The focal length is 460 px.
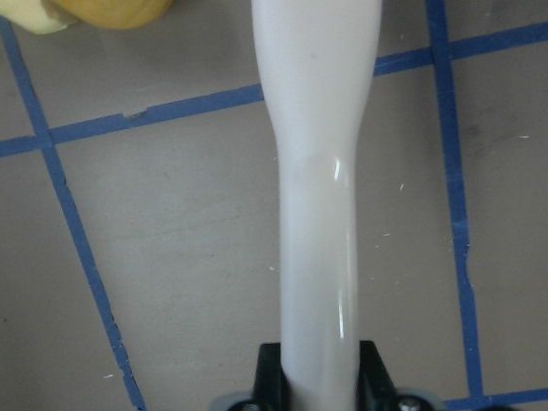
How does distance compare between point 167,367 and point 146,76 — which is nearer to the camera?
point 146,76

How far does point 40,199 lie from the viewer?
0.988 ft

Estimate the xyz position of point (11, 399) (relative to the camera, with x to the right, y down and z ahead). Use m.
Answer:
(-0.204, 0.151, 0.356)

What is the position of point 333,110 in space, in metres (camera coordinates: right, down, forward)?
(0.017, -0.028, 0.134)

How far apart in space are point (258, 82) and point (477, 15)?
0.125 metres

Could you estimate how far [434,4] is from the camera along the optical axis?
0.246 metres

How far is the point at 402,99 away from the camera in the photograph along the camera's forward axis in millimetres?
262

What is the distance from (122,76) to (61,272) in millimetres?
142

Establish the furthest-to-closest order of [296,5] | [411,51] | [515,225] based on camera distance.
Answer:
1. [515,225]
2. [411,51]
3. [296,5]

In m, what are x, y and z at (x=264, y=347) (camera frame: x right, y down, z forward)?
(-0.003, 0.048, 0.154)

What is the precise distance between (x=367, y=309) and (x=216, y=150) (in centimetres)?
14.5

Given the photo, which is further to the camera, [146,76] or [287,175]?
[146,76]

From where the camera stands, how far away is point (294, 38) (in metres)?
0.131

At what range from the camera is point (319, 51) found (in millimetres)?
131

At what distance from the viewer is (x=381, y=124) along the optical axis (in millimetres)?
268

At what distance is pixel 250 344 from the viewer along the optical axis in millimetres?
321

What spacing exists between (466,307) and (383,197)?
94mm

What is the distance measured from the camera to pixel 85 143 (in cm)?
28.7

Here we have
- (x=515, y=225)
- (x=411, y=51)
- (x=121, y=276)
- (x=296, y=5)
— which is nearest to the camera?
(x=296, y=5)

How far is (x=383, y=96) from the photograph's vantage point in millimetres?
263

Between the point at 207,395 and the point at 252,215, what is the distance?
0.146m

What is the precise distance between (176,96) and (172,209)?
0.072 m

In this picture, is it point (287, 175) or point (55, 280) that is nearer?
point (287, 175)
